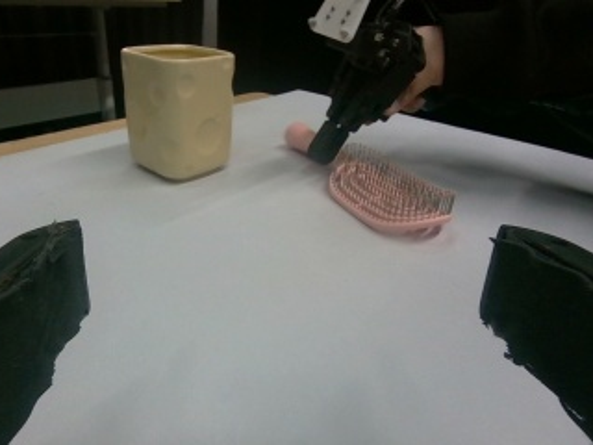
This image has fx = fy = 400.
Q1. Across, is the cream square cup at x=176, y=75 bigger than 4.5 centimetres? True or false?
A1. True.

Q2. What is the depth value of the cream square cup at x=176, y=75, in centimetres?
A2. Maybe 32.6 centimetres.

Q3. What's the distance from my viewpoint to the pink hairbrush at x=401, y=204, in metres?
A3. Close to 0.348 metres.

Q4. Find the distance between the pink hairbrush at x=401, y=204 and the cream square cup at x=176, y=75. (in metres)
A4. About 0.218 metres, straight-line.

